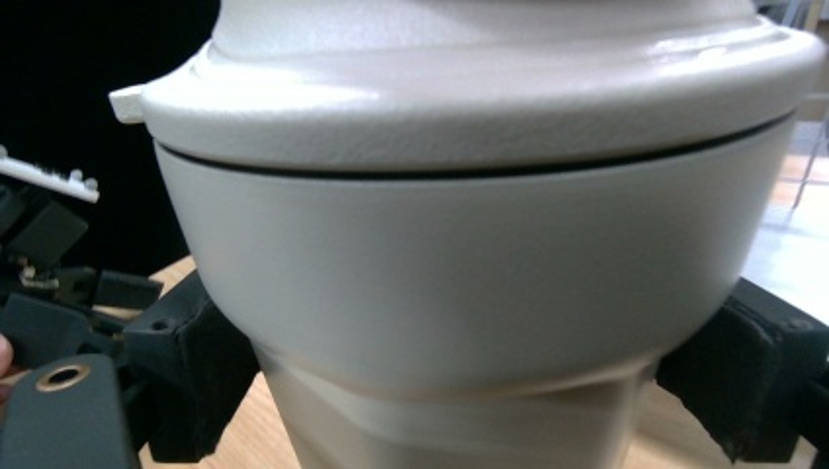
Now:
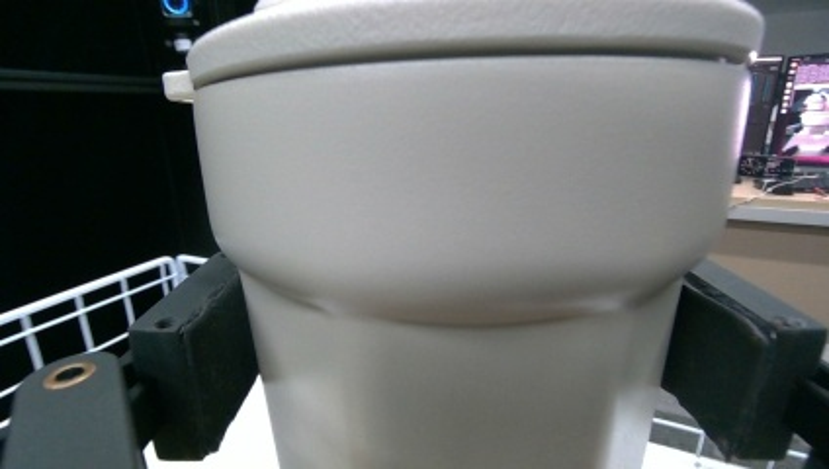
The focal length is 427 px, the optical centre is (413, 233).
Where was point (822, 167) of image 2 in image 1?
out of view
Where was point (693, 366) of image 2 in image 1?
on the gripper
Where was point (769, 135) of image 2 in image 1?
out of view
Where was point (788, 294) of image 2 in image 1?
out of view
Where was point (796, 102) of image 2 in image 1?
out of view
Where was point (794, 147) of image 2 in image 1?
out of view
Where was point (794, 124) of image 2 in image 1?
out of view
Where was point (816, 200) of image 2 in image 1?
out of view
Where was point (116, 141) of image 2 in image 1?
out of view
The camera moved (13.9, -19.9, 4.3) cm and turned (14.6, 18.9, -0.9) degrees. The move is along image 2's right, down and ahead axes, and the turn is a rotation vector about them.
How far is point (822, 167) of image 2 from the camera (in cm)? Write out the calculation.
Same point in image 1: out of view, so can't triangulate
Depth by eye ≈ 141.0 cm
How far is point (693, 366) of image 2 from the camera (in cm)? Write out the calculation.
Same point in image 1: it moves with the camera, so can't triangulate
Depth by eye ≈ 7.6 cm
